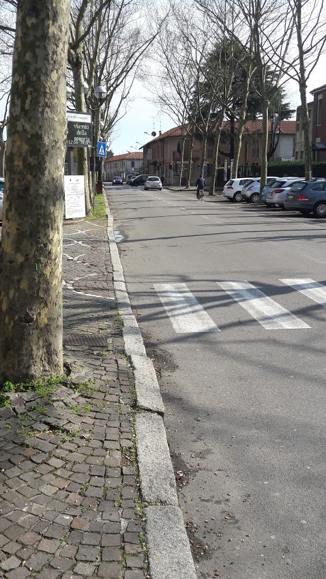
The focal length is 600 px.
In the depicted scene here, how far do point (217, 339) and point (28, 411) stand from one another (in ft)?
10.8

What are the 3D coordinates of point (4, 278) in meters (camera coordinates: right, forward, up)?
(-1.19, 4.49, 0.08)

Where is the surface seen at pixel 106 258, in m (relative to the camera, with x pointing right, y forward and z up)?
(-1.22, 13.07, 0.68)

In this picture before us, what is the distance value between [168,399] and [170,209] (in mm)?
26046

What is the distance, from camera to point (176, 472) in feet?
13.2

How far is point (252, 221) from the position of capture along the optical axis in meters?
23.5

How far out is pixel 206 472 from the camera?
4.03 metres

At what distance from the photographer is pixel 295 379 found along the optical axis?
572cm

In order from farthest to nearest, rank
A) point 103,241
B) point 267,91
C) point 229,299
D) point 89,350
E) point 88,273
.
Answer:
point 267,91 → point 103,241 → point 88,273 → point 229,299 → point 89,350

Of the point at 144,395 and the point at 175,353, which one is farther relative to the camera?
the point at 175,353

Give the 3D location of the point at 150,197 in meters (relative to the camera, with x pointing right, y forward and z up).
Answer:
(-1.00, 47.40, 7.24)

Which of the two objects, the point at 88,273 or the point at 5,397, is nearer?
the point at 5,397

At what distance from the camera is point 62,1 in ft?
14.1

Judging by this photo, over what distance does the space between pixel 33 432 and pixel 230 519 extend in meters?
1.40

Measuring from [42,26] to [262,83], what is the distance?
32.5 m

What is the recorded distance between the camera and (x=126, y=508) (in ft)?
11.0

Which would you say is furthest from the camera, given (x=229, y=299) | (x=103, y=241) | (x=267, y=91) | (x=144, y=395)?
(x=267, y=91)

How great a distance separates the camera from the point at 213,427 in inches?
187

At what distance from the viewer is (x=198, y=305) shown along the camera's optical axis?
8783 millimetres

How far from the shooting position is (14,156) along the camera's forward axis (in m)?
4.35

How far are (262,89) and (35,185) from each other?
107 feet

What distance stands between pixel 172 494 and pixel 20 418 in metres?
1.23

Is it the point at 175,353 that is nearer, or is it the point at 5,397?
the point at 5,397
